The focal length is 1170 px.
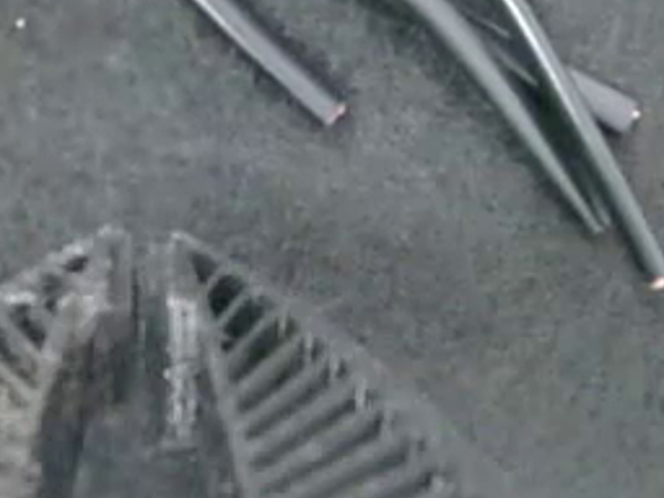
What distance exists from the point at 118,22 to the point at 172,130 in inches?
0.57

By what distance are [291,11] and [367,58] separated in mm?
11

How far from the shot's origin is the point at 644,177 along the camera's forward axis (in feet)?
0.493

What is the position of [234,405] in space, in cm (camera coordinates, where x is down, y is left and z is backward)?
(1.4, 0.9, -10.5)

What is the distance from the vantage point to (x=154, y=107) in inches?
5.42

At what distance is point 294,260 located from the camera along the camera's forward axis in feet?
0.463

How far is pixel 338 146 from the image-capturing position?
0.142 metres

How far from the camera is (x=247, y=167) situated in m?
0.140

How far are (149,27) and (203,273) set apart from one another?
1.28 inches

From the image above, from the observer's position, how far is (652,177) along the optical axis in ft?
0.493

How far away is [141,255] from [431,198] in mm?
36

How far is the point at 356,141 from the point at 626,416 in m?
0.047

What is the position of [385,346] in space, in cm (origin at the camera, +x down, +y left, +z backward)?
(1.1, -0.6, -14.4)

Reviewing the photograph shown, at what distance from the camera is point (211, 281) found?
0.121 m

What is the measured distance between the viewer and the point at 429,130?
0.473 ft

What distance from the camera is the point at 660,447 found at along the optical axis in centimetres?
15.2

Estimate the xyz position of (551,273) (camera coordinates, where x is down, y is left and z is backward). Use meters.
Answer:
(0.003, -0.026, -0.148)
